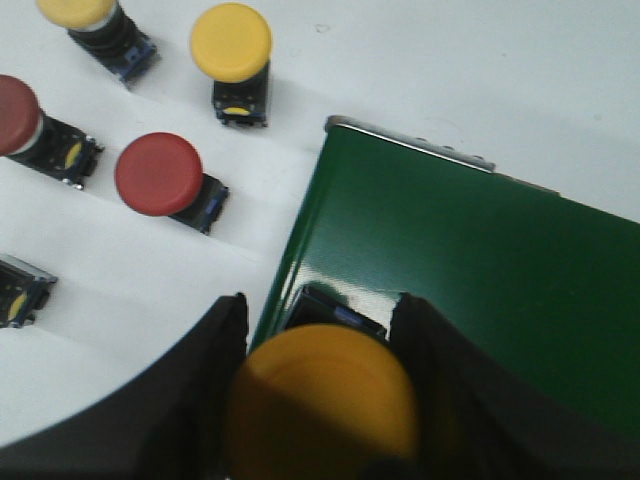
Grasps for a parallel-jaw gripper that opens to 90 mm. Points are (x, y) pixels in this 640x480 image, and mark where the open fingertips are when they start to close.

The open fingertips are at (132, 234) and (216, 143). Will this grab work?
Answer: Yes

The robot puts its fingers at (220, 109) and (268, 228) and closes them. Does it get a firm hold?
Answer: No

